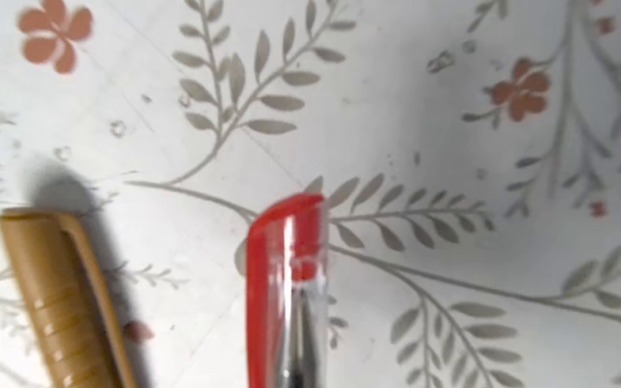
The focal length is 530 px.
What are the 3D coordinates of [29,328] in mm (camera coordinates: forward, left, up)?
(132, 70, -31)

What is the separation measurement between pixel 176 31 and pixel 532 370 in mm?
117

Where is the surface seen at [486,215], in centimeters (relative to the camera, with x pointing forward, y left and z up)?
(13.0, -4.2, -0.5)

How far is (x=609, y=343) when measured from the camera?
5.36 inches

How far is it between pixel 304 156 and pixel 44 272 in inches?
2.51

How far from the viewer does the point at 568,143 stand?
12.8cm

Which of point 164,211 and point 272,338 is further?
point 164,211

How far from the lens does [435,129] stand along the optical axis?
0.414 feet

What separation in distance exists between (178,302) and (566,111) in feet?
0.337

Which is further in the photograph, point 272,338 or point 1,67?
point 1,67

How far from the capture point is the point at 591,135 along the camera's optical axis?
0.127 metres

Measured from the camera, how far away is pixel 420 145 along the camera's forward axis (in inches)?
4.99

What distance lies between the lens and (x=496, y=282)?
5.23 inches

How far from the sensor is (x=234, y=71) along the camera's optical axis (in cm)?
12.3

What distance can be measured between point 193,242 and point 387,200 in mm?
48

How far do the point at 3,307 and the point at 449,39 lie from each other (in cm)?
12.4

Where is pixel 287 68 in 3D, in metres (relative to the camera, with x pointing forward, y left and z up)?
(0.123, 0.006, 0.027)

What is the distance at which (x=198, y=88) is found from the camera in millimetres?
123

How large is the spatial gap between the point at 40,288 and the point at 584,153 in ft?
0.425

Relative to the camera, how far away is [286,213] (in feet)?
0.248
